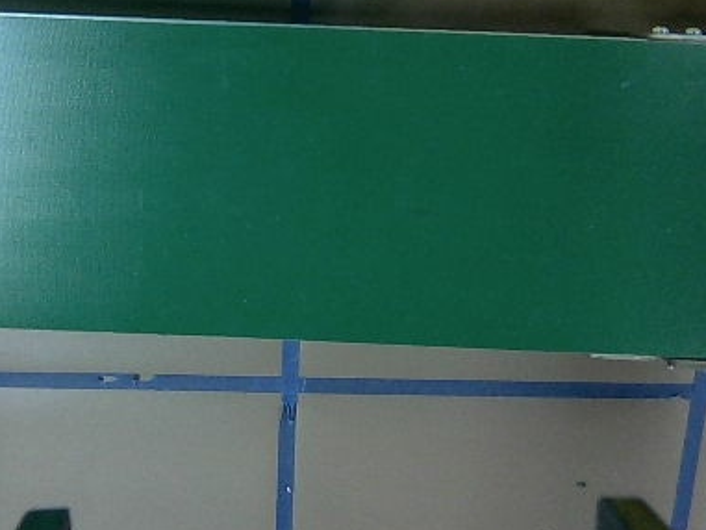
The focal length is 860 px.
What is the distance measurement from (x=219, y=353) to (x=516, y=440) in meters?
0.18

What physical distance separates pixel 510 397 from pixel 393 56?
22.8 centimetres

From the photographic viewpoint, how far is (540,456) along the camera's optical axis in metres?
0.53

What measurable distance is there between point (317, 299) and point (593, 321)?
132mm

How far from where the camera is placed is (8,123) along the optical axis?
0.38m

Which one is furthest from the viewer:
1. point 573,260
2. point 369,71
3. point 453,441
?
point 453,441

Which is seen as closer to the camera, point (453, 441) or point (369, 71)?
point (369, 71)

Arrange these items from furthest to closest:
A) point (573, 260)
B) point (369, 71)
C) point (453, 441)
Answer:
1. point (453, 441)
2. point (573, 260)
3. point (369, 71)

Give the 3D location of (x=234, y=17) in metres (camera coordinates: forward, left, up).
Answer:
(0.437, 0.061, 0.128)

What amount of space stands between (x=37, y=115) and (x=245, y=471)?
25.0 cm

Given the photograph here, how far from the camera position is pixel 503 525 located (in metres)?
0.54

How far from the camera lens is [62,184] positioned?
1.274 feet

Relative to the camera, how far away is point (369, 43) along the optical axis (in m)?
0.38

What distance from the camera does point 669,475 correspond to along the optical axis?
0.54 m

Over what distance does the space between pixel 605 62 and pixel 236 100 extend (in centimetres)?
16.5

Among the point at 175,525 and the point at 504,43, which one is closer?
the point at 504,43

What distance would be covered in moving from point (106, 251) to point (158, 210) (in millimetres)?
32

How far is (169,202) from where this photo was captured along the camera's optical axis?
0.40m

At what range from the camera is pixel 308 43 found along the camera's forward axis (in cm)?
37.9

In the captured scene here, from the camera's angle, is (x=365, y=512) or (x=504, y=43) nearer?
(x=504, y=43)

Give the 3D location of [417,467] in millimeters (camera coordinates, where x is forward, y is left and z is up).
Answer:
(528, -38, -120)

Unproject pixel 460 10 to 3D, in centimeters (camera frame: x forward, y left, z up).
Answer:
(44.6, -5.5, 13.2)

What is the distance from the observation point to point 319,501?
0.53 metres
